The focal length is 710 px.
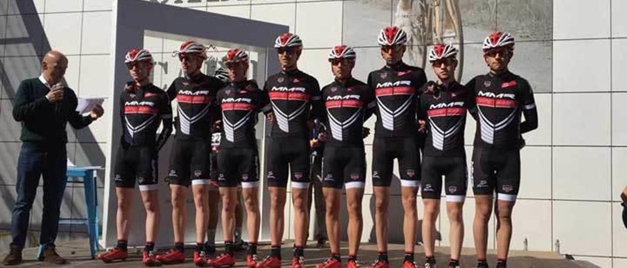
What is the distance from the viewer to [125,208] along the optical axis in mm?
6688

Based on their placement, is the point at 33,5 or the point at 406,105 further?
the point at 33,5

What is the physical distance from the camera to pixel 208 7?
10.0 metres

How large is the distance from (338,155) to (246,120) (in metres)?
0.94

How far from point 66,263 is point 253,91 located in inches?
92.5

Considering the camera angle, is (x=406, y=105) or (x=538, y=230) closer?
(x=406, y=105)

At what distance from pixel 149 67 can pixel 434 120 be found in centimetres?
280

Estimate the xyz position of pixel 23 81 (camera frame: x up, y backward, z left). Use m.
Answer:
(0.49, -6.66, 2.71)

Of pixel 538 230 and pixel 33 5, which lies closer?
pixel 538 230

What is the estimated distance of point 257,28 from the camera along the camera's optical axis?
8.59 m

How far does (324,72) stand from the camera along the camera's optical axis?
950 cm

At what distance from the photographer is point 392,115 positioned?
5.88 m

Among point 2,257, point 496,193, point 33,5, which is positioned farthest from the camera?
point 33,5

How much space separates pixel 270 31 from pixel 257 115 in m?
2.42

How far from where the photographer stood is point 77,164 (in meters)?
10.1

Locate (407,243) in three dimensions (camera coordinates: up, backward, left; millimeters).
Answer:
(-901, -5840, -769)

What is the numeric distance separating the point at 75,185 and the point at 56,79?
12.4ft

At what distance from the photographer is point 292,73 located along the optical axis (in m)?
6.25

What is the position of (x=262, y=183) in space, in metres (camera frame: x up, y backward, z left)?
(-0.61, -8.69, 0.62)

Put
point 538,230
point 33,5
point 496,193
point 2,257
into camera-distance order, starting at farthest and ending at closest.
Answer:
point 33,5
point 538,230
point 2,257
point 496,193

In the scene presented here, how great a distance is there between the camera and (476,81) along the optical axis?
5.82m

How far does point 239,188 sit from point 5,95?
464 cm

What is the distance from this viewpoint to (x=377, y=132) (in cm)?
598
